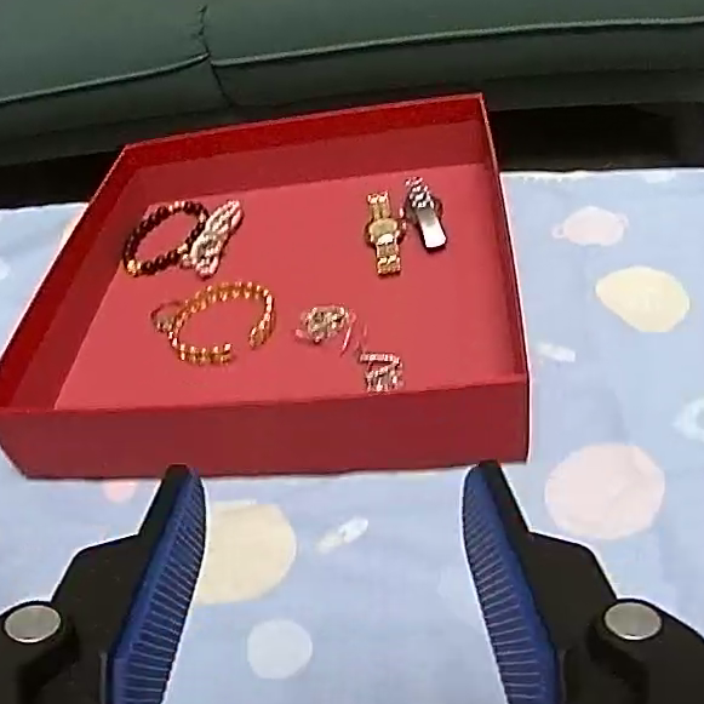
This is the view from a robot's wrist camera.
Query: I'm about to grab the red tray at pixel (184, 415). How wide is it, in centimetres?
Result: about 25.4 centimetres
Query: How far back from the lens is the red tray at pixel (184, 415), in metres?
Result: about 0.287 metres
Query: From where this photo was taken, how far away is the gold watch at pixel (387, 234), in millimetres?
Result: about 420 millimetres
